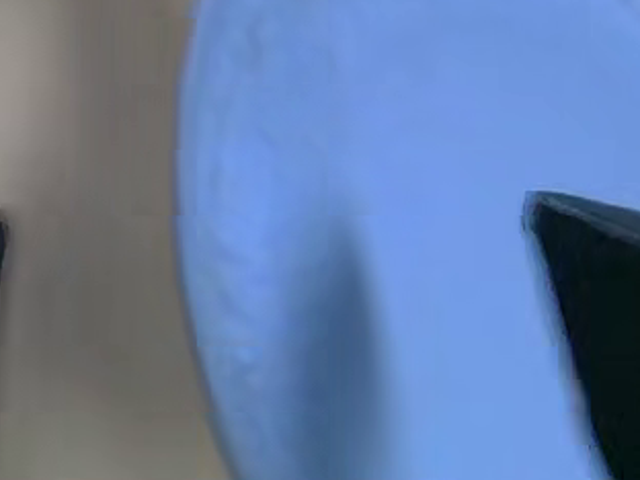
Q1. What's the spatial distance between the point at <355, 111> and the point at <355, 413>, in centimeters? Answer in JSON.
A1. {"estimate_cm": 5}

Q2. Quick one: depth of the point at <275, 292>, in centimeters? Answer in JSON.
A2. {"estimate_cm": 12}

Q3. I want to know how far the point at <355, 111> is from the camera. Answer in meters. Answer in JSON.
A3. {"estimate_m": 0.15}

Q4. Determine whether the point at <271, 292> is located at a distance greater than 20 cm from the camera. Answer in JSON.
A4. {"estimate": false}

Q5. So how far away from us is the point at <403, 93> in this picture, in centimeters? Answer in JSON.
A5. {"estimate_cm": 16}

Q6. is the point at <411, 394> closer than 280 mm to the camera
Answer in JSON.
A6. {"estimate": true}

